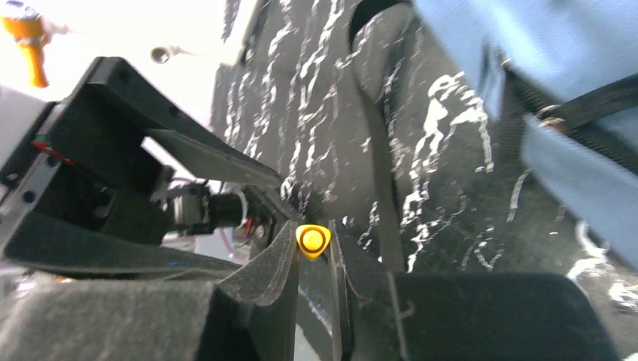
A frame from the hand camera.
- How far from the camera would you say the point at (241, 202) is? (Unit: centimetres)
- Looks like 56.6 centimetres.
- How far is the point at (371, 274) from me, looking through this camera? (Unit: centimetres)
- Maybe 8.3 centimetres.
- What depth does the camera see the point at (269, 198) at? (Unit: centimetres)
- Depth: 52.8 centimetres.
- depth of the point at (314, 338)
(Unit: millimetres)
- I'd estimate 427 millimetres.
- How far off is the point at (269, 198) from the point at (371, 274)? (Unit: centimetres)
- 45.5 centimetres or so.
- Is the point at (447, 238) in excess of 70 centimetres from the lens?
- No
